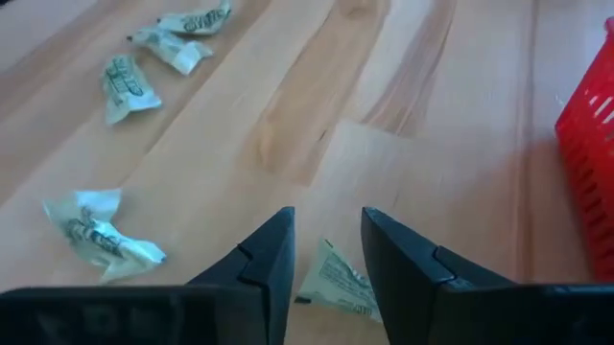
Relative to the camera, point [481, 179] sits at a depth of 0.155 m.
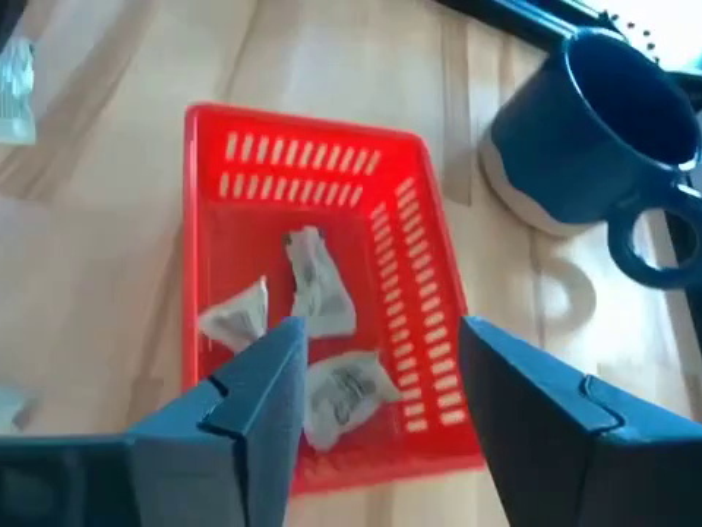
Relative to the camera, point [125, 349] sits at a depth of 0.198 m.
